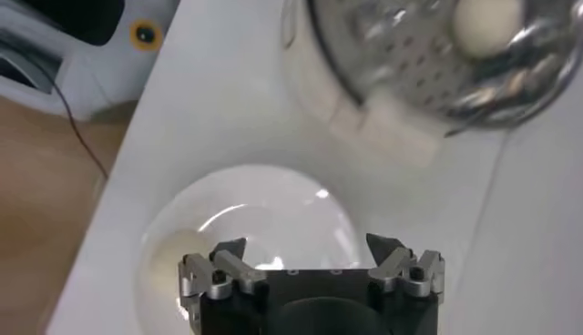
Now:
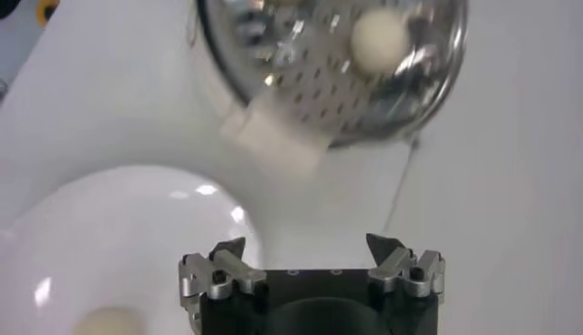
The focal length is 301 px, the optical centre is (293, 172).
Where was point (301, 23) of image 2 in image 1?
[403, 11]
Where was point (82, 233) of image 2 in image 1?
[200, 229]
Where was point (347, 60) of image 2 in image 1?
[449, 43]
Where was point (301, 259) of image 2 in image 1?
hidden
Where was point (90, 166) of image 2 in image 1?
[202, 168]
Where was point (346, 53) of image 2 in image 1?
[448, 36]
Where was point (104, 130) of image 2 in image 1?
[211, 135]
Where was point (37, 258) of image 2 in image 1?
[167, 252]
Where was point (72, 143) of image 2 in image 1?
[186, 148]
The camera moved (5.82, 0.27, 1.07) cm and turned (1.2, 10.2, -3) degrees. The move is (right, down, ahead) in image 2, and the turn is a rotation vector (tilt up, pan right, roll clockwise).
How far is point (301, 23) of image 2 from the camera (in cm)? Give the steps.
Same point in image 1: (403, 11)
Lens distortion: small
Corrected for the turn = (403, 11) rotated by (-1.2, -10.2, 3) degrees = (352, 31)
Disparity in x = 352 - 301 = 51 px
Pixels from centre = 352 - 293 = 59 px
Depth = (focal length * move right - pixels from centre * move ahead) / disparity = (301 * 5.82 - 59 * 1.07) / 51 = (1751.82 - 63.13) / 51 = 1688.69 / 51 = 33.1 cm
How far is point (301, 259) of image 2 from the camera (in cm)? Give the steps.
Same point in image 1: hidden, so can't triangulate
Estimated depth ~ 50.0 cm
